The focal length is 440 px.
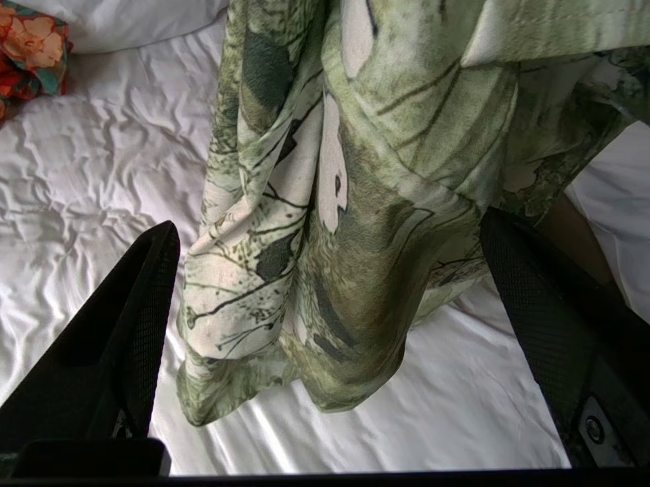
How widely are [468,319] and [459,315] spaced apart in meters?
0.015

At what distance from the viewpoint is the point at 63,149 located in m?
0.703

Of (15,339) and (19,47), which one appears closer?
(15,339)

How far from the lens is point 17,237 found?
2.014 feet

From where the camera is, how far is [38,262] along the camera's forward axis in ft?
1.984

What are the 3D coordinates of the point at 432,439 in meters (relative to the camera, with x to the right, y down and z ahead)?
(0.149, 0.276, 0.618)

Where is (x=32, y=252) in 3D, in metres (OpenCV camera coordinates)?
(-0.436, 0.013, 0.609)

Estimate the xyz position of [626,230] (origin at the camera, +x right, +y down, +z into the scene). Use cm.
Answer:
(79.6, -3.5, 120.8)

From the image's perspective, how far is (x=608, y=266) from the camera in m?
1.312

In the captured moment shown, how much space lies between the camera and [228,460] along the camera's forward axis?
54.5cm

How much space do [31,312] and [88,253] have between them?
113 mm

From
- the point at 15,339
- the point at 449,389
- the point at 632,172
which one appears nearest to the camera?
the point at 15,339

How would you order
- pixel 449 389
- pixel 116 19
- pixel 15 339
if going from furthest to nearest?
pixel 116 19 → pixel 449 389 → pixel 15 339

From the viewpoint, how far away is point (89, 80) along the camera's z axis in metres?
0.781

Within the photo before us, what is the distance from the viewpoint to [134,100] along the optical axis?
2.573 feet

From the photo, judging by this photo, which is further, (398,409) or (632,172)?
(632,172)

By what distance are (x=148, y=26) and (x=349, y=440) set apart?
2.689ft

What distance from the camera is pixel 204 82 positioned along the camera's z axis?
2.743ft

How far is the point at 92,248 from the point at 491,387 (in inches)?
25.31

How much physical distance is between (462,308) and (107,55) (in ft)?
2.640

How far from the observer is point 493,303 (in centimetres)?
73.9

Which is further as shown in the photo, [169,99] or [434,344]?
[169,99]

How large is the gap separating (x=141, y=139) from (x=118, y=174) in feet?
0.274
